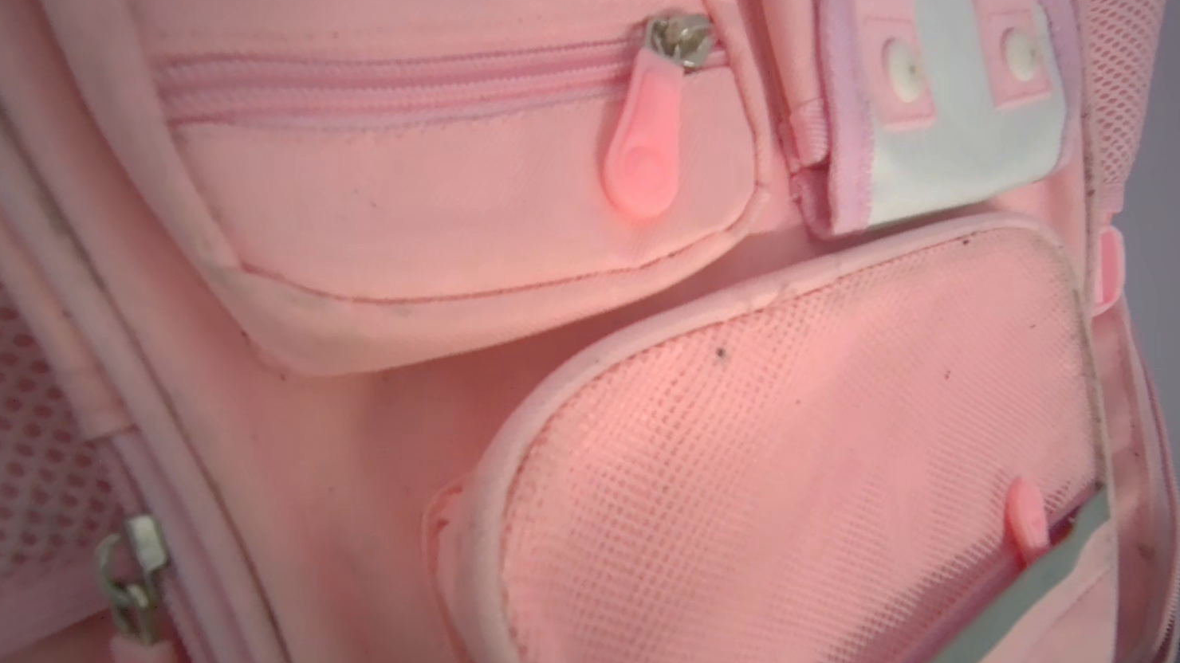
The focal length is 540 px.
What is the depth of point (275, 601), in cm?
8.3
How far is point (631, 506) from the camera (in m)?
0.091
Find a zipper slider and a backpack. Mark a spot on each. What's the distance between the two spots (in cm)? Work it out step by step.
Zipper slider: pixel (643, 162), depth: about 9.9 cm
Backpack: pixel (467, 339), depth: about 8.6 cm
Gap in the image plane: about 4.4 cm
Depth gap = 9.9 - 8.6 = 1.3 cm
Straight-line distance = sqrt(gap in the image plane^2 + depth gap^2) = sqrt(4.4^2 + 1.3^2) = 4.6 cm
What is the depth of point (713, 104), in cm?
11.0
